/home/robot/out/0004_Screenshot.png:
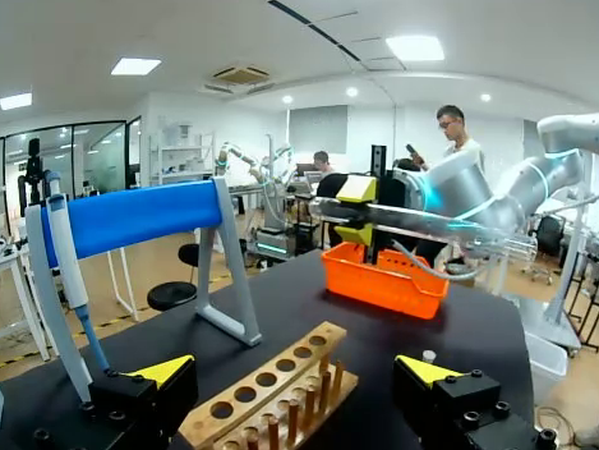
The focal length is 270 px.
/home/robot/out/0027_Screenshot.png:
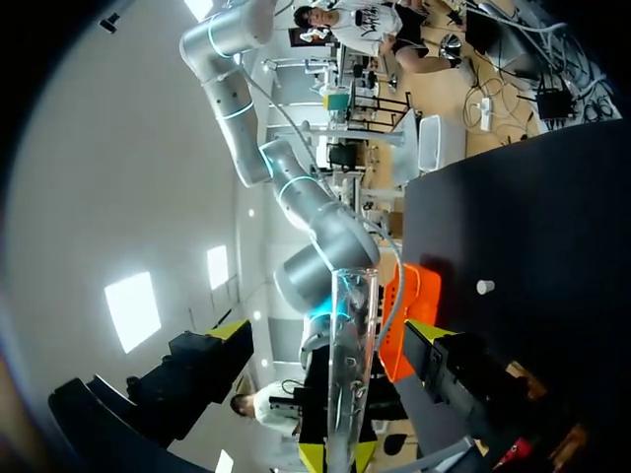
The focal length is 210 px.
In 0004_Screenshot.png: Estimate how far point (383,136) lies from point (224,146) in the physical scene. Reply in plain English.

They're about 370 cm apart.

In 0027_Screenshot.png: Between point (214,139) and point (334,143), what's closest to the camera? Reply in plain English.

Point (214,139), by the look of it.

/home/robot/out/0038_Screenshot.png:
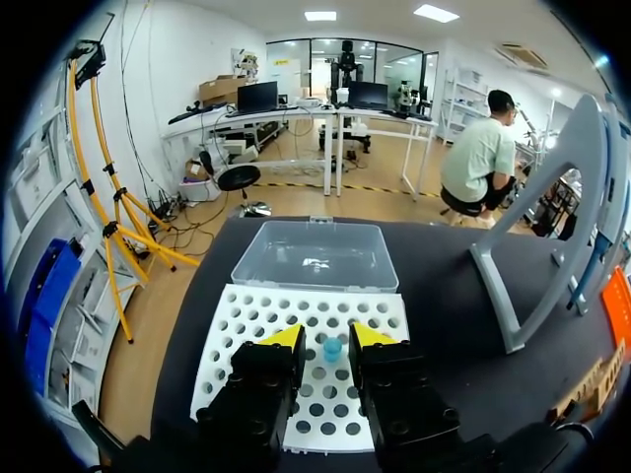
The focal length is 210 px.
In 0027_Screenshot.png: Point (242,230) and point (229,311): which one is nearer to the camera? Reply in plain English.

Closer: point (229,311)

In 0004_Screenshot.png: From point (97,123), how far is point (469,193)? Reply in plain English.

Straight line: 612 cm.

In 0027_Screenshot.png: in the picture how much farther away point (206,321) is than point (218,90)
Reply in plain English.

It's 220 cm farther away.

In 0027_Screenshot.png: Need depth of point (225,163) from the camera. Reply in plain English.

313 cm.

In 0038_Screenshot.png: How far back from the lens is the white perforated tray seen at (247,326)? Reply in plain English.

It's roughly 12 cm from the lens.

